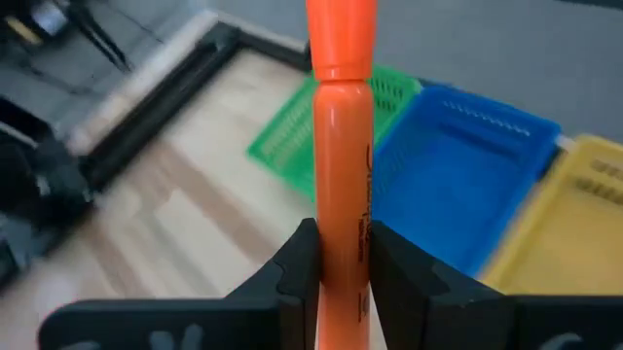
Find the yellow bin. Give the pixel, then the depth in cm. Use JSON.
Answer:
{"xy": [574, 214], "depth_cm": 25.1}

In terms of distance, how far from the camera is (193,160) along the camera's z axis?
417mm

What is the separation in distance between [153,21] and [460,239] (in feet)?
9.62

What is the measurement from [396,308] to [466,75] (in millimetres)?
1510

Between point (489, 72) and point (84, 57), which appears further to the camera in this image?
point (84, 57)

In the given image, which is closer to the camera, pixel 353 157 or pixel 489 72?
pixel 353 157

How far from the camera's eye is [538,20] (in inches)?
54.04

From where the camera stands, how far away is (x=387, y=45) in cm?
158.6

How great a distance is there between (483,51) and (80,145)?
59.96 inches

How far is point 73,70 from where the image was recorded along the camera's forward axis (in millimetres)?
2478

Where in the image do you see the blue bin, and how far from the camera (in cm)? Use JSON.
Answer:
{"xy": [458, 165], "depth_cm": 30.1}

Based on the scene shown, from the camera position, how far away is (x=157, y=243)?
37.3cm

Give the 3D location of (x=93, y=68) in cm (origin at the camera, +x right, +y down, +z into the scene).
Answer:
(-167.4, -82.6, 239.2)

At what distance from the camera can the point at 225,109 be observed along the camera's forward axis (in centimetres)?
44.5

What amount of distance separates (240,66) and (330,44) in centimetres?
43.7

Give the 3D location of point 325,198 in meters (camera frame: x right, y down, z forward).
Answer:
(0.003, 0.006, 0.087)

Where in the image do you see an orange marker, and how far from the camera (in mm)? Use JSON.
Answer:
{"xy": [341, 146], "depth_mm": 83}

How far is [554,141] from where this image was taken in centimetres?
23.1

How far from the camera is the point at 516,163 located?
0.926 ft

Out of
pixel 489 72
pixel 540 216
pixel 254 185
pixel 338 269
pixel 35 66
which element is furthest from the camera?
pixel 35 66
